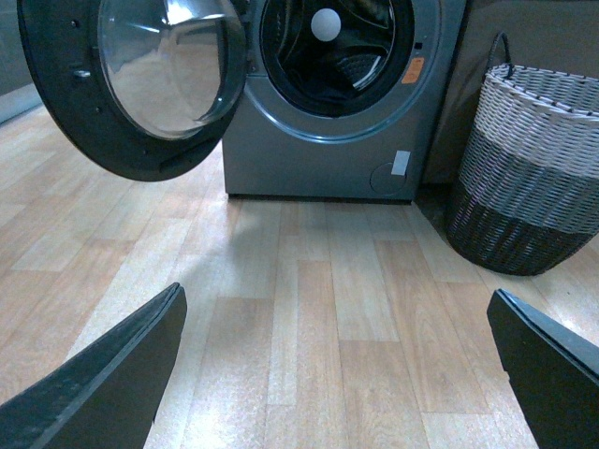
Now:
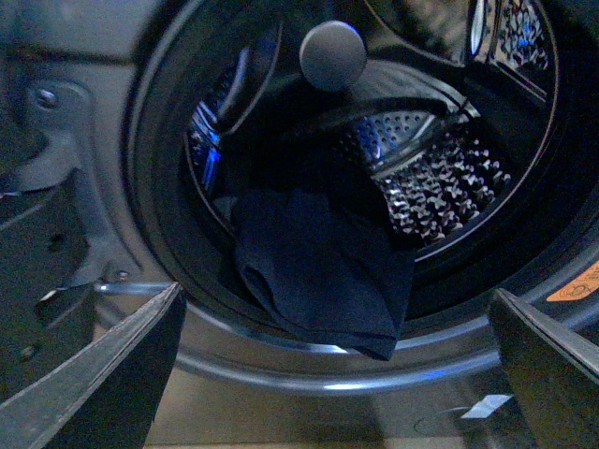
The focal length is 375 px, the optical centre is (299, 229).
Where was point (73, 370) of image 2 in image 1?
on the gripper
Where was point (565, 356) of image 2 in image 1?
on the gripper
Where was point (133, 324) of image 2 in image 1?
on the gripper
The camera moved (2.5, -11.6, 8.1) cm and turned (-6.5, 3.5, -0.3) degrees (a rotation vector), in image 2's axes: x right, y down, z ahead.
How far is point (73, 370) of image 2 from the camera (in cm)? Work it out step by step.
Match in image 1: it moves with the camera, so can't triangulate
Depth ≈ 6.7 cm
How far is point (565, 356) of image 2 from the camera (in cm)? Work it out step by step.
Match in image 1: it moves with the camera, so can't triangulate
Depth ≈ 7.3 cm
